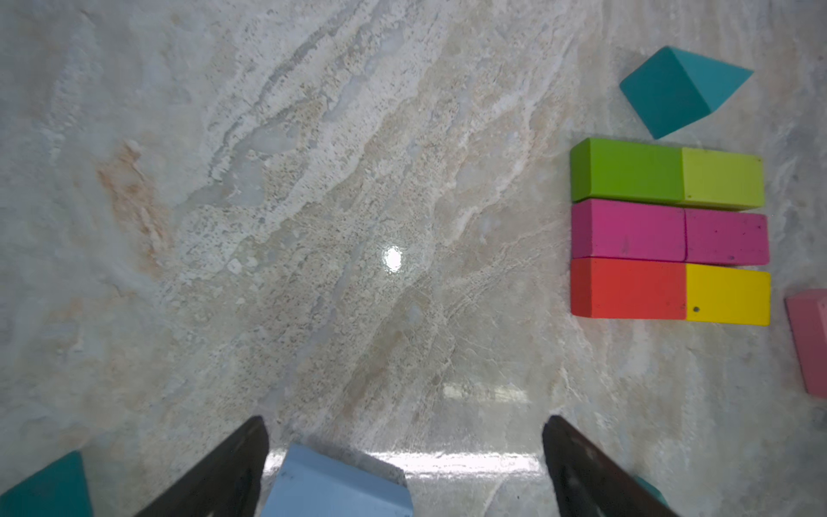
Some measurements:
the light blue block @ (336, 483) forward separation from fingertips along the gripper's pointing direction - 0.7 cm.
fingertip line-up move for the light blue block @ (336, 483) - 3.0 cm left and 4.4 cm down.
